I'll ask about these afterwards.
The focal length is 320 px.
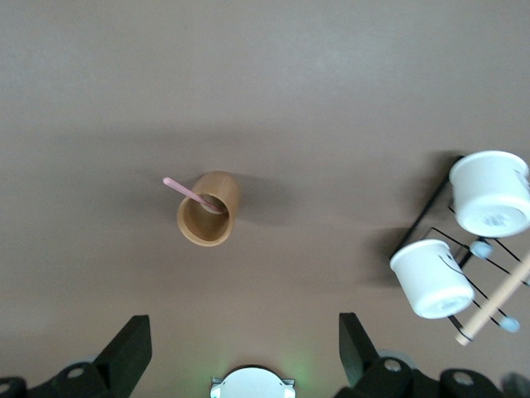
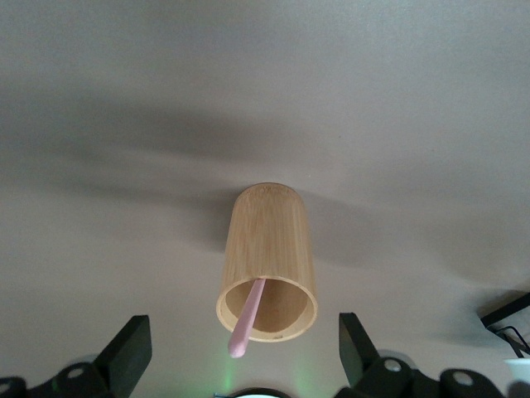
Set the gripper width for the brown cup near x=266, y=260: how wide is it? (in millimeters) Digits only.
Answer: 76
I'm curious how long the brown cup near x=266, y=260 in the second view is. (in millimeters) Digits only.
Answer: 146
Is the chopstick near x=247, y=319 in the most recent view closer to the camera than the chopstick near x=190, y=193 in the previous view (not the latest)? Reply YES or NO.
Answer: YES
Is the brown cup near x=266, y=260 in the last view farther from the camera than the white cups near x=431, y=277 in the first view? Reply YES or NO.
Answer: NO
